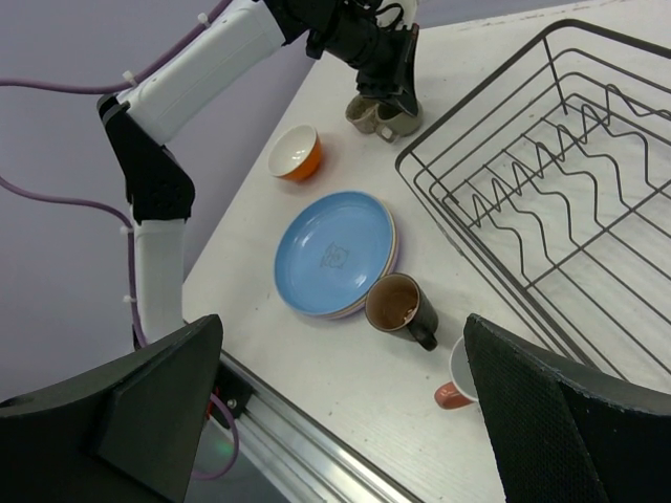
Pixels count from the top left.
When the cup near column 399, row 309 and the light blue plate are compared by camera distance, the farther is the light blue plate.
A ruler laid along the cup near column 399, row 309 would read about 85 mm.
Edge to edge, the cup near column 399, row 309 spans 60 mm.
